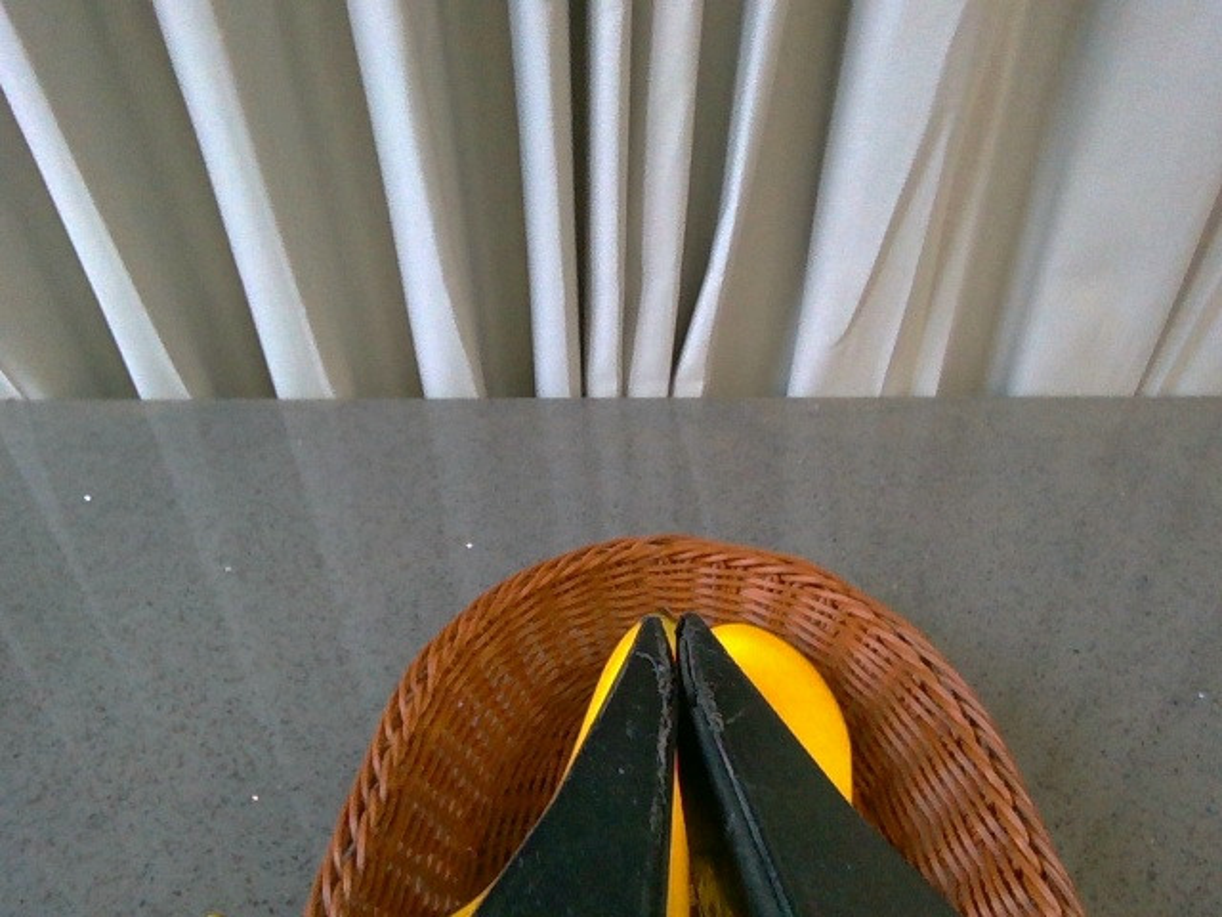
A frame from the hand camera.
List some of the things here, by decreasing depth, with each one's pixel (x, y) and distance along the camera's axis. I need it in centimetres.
- white curtain: [199, 197], 60.7 cm
- yellow fruit: [783, 677], 32.6 cm
- brown wicker basket: [468, 749], 32.3 cm

